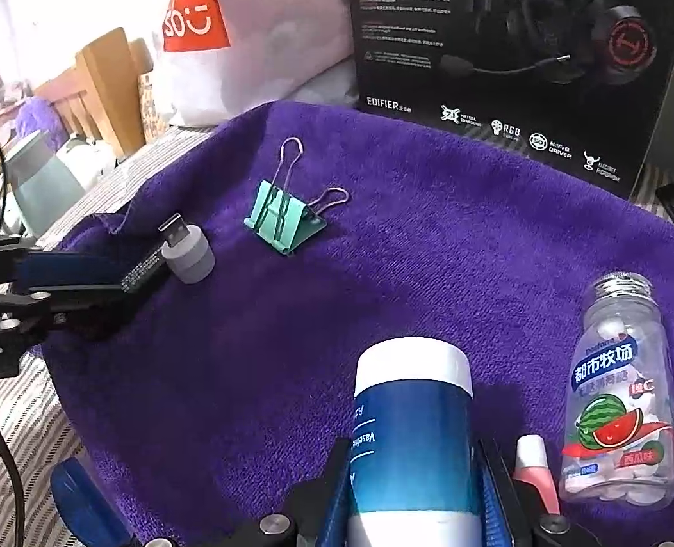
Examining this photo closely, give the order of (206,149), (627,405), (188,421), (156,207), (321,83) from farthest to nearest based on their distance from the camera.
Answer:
(321,83) → (206,149) → (156,207) → (188,421) → (627,405)

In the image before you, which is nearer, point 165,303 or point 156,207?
point 165,303

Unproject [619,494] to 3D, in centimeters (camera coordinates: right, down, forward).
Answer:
(8.5, 6.5, 8.2)

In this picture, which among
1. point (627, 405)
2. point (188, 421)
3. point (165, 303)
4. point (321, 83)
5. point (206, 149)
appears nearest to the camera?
point (627, 405)

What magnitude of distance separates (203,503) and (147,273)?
0.124 meters

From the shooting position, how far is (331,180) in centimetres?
22.4

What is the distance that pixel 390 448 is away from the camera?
87mm

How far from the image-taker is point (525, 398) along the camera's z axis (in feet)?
0.392

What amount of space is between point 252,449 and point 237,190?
164 mm

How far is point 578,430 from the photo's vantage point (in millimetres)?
94

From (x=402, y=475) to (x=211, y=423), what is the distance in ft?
0.282

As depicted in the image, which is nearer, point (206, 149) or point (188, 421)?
point (188, 421)

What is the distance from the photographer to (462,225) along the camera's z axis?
0.181 meters

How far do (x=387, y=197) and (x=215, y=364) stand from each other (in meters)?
0.118

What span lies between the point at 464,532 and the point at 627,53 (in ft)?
0.724

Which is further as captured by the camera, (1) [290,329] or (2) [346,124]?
(2) [346,124]

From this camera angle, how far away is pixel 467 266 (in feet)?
0.539

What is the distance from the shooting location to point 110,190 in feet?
1.070

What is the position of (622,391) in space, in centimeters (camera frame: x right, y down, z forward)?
(7.8, 3.0, 8.4)

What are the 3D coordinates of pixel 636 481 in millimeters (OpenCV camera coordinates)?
(75, 51, 68)

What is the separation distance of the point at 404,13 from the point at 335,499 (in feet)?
0.859

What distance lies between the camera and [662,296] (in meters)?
0.125

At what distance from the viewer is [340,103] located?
0.973 ft
